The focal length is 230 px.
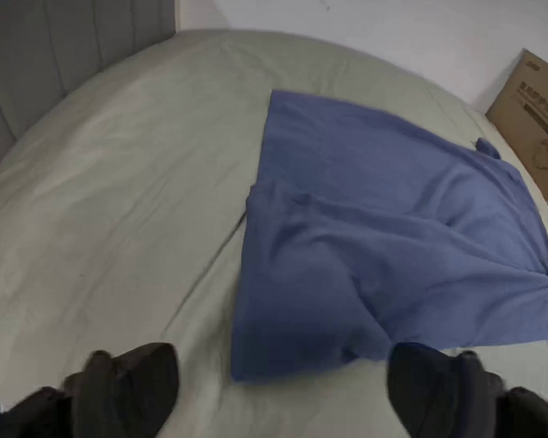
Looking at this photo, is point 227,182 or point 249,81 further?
point 249,81

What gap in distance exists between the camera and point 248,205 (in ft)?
0.614

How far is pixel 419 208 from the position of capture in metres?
0.216

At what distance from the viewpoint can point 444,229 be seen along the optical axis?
196 millimetres

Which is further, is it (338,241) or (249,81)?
(249,81)

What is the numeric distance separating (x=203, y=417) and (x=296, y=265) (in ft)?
0.388

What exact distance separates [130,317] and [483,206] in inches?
16.62

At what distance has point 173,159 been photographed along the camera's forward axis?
8.35 inches

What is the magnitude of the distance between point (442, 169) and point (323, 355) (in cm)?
31.4

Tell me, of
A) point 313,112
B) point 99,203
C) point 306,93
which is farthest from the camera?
point 306,93

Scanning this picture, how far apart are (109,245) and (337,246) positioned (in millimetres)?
180

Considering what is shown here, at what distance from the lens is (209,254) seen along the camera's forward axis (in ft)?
0.516

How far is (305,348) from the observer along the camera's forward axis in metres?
0.125

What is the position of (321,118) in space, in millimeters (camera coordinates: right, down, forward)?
(64, -140, 296)

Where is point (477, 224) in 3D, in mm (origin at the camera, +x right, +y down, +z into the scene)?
(258, -1, 215)

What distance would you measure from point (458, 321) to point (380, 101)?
0.406m

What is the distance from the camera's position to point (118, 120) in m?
0.253

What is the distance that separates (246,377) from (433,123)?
1.799 feet

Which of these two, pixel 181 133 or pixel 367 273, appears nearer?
pixel 367 273

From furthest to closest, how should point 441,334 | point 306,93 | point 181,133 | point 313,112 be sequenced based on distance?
point 306,93
point 313,112
point 181,133
point 441,334

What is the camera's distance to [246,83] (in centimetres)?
34.0

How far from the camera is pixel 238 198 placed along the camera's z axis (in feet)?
0.629

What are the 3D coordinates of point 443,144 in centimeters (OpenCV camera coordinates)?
(29.4, -14.0, 32.0)
